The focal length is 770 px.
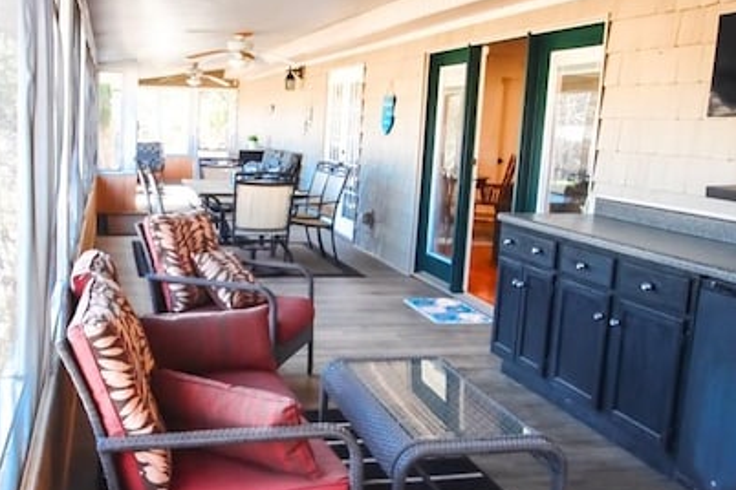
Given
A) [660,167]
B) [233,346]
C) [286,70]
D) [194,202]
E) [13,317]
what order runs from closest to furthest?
[13,317] < [233,346] < [660,167] < [194,202] < [286,70]

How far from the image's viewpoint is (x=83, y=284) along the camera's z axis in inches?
106

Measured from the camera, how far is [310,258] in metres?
8.23

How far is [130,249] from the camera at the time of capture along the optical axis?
324 inches

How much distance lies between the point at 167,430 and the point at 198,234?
1.96 metres

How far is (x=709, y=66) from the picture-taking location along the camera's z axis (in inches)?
162

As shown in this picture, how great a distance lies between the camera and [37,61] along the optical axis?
213 centimetres

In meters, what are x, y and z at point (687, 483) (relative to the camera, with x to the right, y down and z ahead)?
(1.31, 0.99, 3.37)

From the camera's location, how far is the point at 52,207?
2.83 m

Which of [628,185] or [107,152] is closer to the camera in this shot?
[628,185]

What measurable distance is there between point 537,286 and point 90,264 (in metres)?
2.50

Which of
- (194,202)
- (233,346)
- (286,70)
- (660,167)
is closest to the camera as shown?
(233,346)

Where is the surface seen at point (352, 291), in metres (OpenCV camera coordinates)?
(-0.14, 0.40, 6.68)

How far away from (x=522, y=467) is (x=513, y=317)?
4.10 ft

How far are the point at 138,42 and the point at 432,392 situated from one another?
24.2ft

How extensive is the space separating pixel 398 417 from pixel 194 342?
856 mm

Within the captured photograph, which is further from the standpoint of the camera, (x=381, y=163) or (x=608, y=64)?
(x=381, y=163)

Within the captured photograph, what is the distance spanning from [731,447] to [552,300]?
1.27 meters

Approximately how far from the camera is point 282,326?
3.80 metres

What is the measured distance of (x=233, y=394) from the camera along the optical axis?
228cm

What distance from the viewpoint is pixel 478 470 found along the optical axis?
3.40 m

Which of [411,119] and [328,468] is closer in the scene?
[328,468]

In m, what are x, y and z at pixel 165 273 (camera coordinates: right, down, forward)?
(-1.02, 0.14, 3.79)
